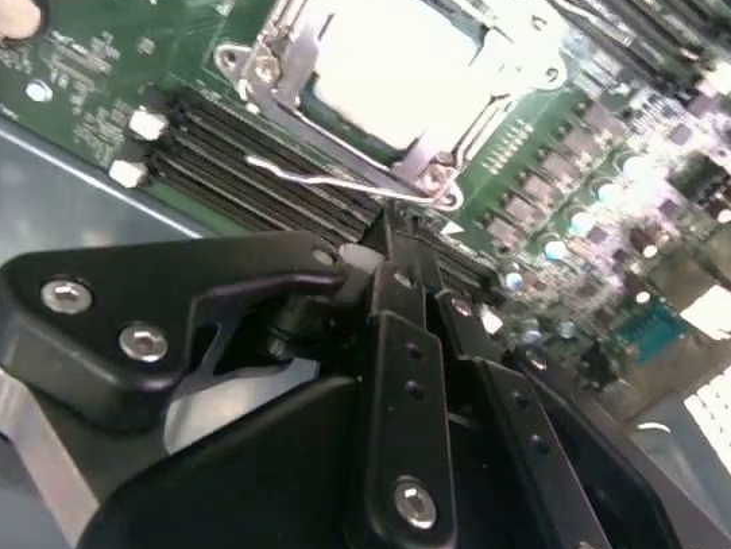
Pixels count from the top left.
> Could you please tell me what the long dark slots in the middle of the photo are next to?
They are next to the processor socket on the green circuit board.
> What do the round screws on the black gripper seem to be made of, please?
They seem to be made of shiny metal.
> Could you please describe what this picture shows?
A black robotic gripper is held over a green computer circuit board with a processor socket, long dark memory slots and many small components.
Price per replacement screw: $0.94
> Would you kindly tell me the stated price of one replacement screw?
One replacement screw costs $0.94.
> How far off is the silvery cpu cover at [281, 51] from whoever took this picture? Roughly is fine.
17cm
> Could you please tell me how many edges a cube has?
Twelve edges
